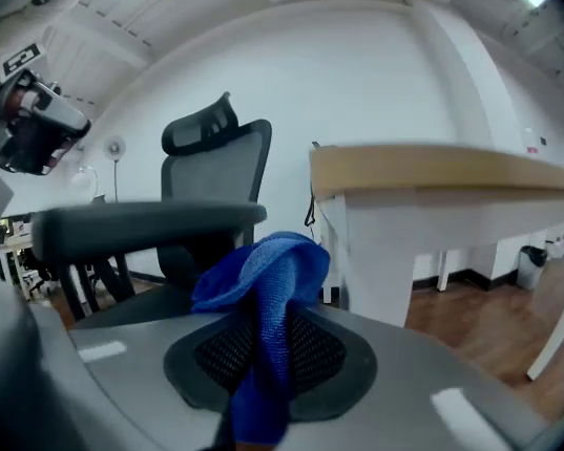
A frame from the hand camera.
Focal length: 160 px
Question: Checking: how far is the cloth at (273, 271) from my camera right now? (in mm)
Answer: 99 mm

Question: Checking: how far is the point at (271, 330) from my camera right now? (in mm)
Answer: 93 mm

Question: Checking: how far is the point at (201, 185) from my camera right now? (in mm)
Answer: 470 mm

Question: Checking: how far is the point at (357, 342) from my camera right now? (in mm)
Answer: 55 mm

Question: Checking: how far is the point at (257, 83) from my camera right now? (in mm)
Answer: 927 mm

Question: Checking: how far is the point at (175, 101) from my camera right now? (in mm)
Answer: 1080 mm

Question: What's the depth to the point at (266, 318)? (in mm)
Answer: 94 mm

